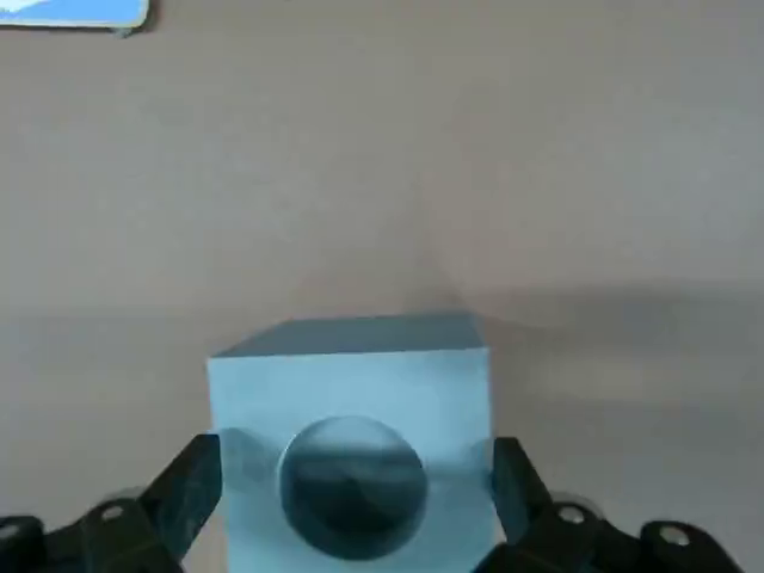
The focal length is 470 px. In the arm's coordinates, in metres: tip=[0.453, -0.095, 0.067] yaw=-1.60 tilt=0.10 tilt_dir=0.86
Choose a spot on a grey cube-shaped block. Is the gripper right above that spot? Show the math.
Grey cube-shaped block: pixel (358, 478)
Where the gripper would land: (359, 442)
Offset right in the image ≈ -0.001 m
Offset up in the image ≈ -0.013 m
Image right, in the arm's axes = (cos(yaw), sin(yaw)) = (cos(-1.60), sin(-1.60)) = (-0.029, -1.000)
Image up, in the arm's axes = (-sin(yaw), cos(yaw)) = (1.000, -0.029)
Move = offset right × image right + offset up × image up = -0.001 × (-0.029, -1.000) + (-0.013) × (1.000, -0.029) = (-0.013, 0.001) m
New position = tip + move = (0.453, -0.095) + (-0.013, 0.001) = (0.440, -0.094) m
Distance to move = √((-0.013)² + 0.001²) = 0.013 m
Lined up (within 0.02 m)? 0.013 < 0.02, so yes
